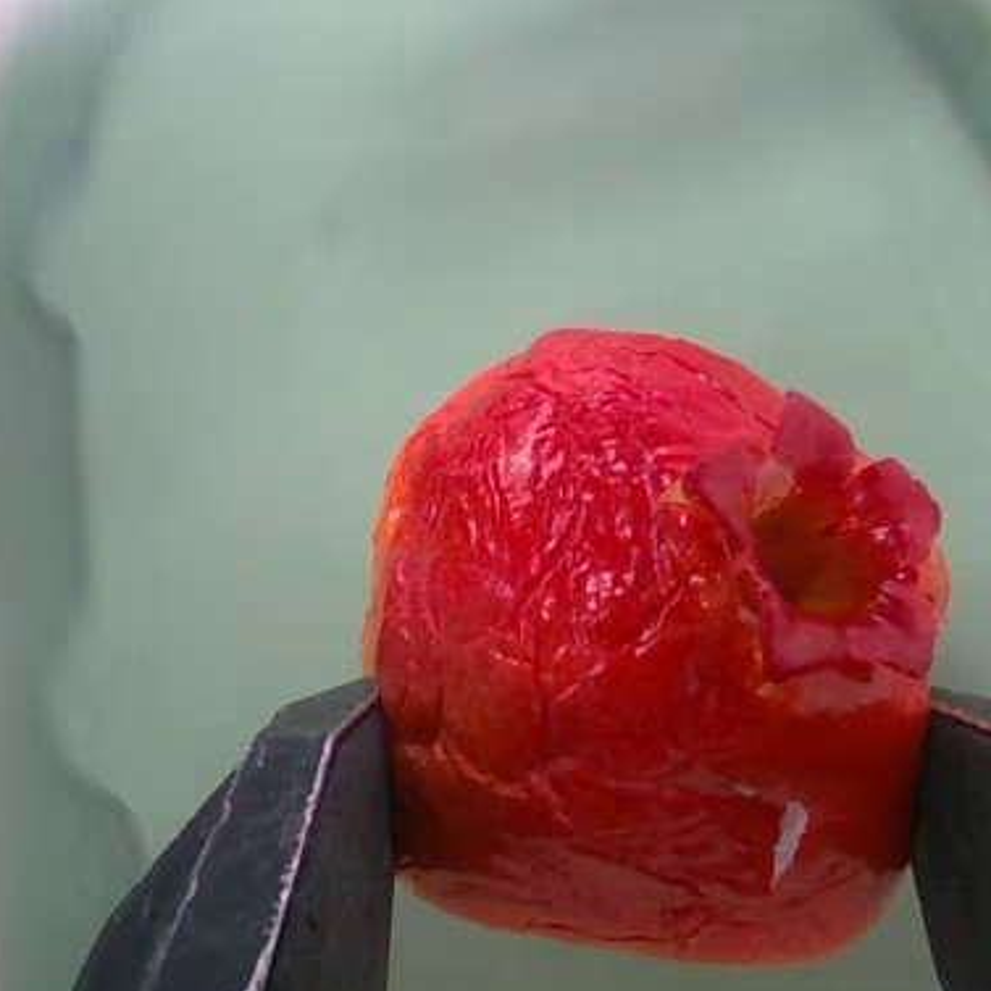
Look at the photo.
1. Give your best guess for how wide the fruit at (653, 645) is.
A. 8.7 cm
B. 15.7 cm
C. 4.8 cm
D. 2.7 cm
C. 4.8 cm
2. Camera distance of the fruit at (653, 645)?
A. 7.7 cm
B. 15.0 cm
A. 7.7 cm
